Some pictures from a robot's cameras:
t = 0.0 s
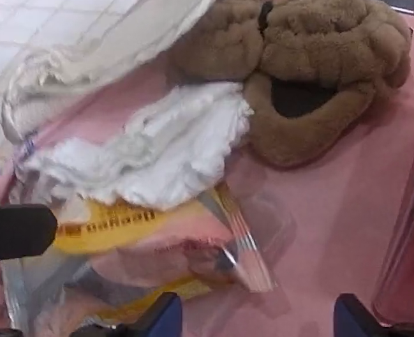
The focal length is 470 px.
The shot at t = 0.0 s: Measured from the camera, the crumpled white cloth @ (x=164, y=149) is 214 millimeters away.
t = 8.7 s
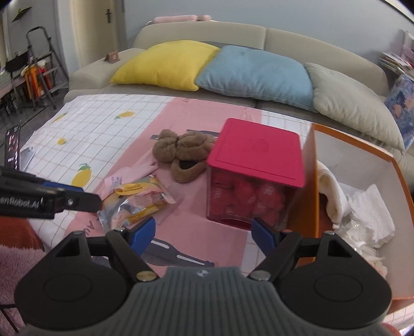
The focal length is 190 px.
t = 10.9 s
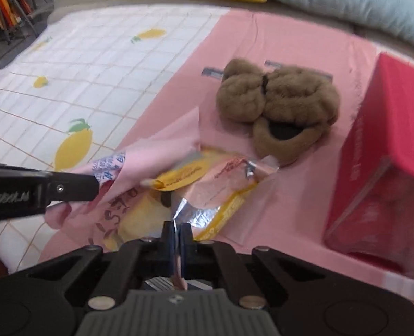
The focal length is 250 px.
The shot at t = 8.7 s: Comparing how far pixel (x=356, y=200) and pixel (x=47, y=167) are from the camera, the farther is pixel (x=47, y=167).
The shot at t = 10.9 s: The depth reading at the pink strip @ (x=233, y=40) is 386 millimeters.
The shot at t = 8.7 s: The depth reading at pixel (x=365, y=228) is 235 millimeters.
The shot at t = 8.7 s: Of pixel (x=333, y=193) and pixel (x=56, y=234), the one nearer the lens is pixel (x=333, y=193).
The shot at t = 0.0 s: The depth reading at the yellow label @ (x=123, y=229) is 194 millimeters.
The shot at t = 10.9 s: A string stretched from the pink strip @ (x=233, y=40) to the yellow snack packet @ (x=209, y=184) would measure 326 millimeters.
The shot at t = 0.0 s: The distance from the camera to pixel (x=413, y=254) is 148 millimeters.
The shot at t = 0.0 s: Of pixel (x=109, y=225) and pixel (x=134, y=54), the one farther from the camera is pixel (x=134, y=54).
